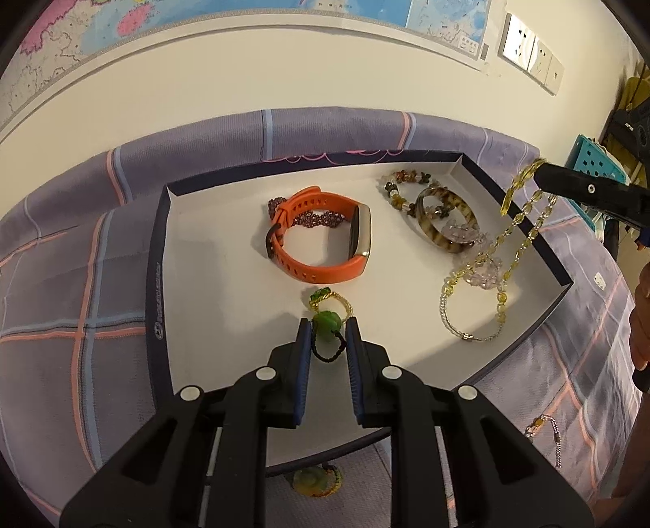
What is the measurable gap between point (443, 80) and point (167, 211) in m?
0.347

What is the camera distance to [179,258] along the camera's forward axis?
0.481ft

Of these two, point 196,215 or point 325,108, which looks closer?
point 196,215

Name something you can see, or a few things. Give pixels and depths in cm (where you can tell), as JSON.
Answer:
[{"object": "green-yellow pendant", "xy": [315, 481]}, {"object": "small gold ring", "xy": [331, 303]}, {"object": "orange watch", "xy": [320, 240], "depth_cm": 16.9}, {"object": "thin silver chain", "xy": [468, 337]}, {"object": "flower bead bracelet", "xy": [400, 188]}, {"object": "black cord", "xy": [327, 322]}]

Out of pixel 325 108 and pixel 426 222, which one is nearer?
pixel 426 222

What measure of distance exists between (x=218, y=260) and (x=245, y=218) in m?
0.040

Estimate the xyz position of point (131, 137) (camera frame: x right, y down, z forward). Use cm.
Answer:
(-20.2, -13.0, 17.6)

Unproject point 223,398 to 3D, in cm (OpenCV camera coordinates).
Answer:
(-3.4, 4.5, 7.0)

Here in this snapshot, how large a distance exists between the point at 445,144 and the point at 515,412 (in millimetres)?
325

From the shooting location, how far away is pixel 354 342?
10.0 centimetres

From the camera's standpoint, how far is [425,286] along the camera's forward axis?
15.7cm

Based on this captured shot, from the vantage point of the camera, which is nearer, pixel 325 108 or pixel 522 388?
pixel 522 388

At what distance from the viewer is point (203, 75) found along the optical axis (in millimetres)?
165

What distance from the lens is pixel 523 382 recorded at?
117 millimetres

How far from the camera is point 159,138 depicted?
0.183 m

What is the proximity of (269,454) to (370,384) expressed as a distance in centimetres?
6.4

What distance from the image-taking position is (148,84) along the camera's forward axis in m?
0.145

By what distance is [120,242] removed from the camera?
0.146 meters
